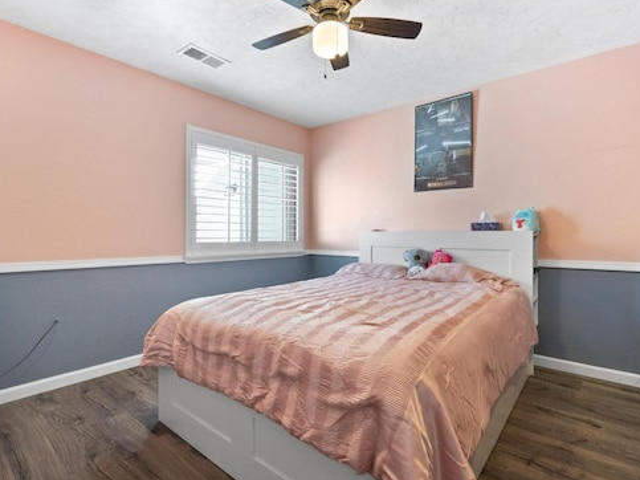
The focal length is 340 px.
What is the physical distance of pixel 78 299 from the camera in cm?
266

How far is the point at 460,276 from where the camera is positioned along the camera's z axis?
2.83 m

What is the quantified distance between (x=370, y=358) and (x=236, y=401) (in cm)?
75

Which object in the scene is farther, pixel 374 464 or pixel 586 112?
pixel 586 112

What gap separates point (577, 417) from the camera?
6.78 ft

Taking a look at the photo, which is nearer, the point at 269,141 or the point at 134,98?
the point at 134,98

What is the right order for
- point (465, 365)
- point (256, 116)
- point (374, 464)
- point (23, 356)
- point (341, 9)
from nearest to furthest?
point (374, 464), point (465, 365), point (341, 9), point (23, 356), point (256, 116)

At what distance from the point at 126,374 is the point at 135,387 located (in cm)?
33

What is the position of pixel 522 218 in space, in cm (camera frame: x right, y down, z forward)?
(172, -19, 281)

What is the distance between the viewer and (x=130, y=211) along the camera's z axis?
9.68 ft

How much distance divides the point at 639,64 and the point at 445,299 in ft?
7.59

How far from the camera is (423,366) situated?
120 cm

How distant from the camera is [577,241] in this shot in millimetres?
2710

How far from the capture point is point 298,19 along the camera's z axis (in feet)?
7.43

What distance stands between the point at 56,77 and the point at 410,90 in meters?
2.97

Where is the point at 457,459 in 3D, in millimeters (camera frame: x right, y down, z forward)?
(444, 701, 1080)

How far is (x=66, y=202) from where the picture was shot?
2.60 metres

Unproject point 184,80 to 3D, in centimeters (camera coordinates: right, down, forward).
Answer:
(-126, -150, 317)

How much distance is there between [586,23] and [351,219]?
2727mm

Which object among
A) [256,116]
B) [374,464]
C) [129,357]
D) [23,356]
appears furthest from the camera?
[256,116]

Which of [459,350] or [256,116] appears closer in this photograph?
[459,350]

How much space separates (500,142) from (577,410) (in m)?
2.20

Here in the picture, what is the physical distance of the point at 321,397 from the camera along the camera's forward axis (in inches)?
49.0
